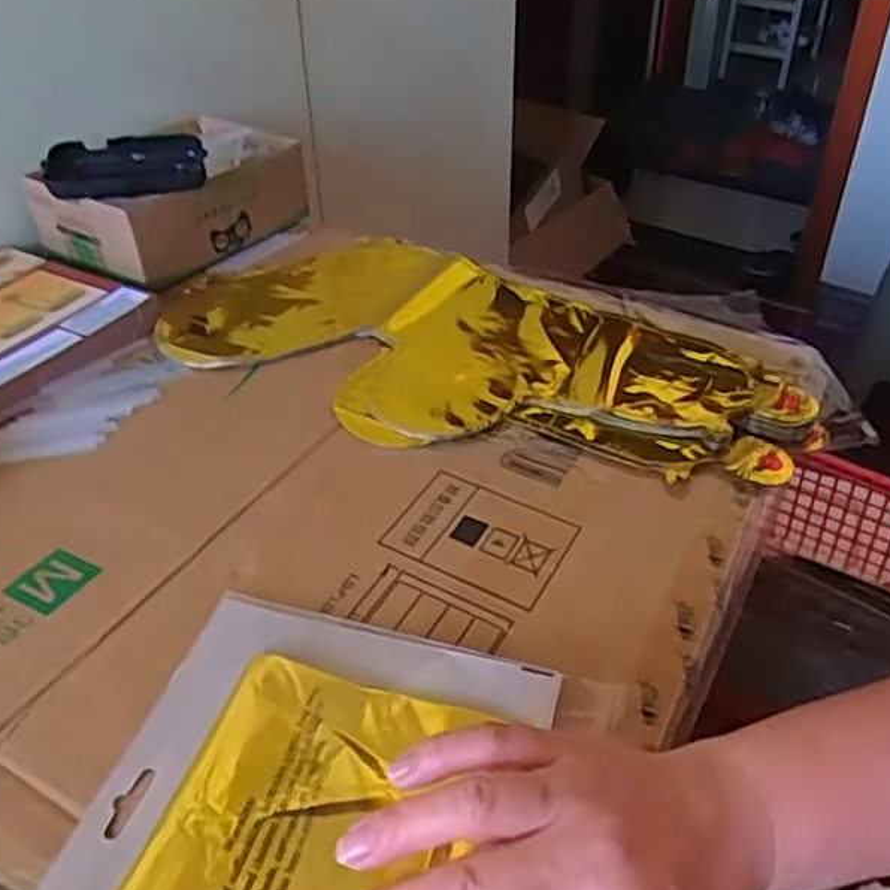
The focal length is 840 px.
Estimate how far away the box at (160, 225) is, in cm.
69.2
